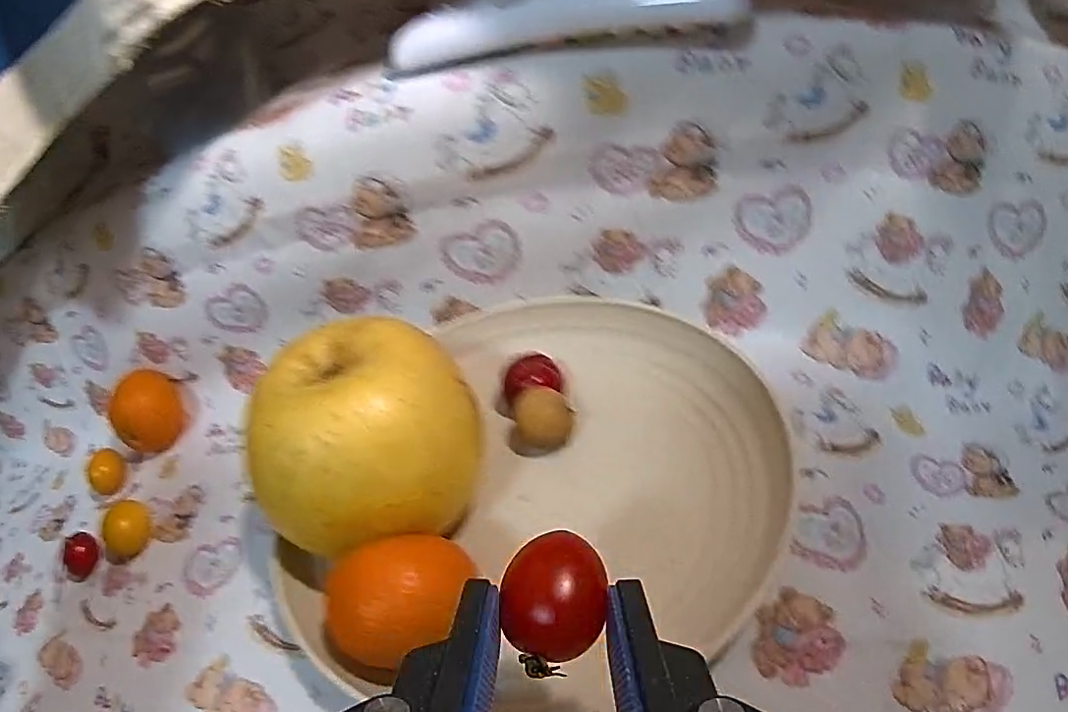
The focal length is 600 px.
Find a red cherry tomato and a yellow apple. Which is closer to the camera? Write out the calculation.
Red cherry tomato: pixel (554, 583), depth ≈ 12.3 cm
Yellow apple: pixel (364, 419), depth ≈ 17.0 cm
Compare the depths: 12.3 < 17.0
Closer to the camera: red cherry tomato
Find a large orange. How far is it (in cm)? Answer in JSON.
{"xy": [391, 592], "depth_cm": 16.4}
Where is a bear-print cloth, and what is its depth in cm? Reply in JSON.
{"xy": [904, 215], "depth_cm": 22.5}
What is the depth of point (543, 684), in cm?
17.9
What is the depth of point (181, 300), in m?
0.27
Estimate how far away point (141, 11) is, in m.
0.12
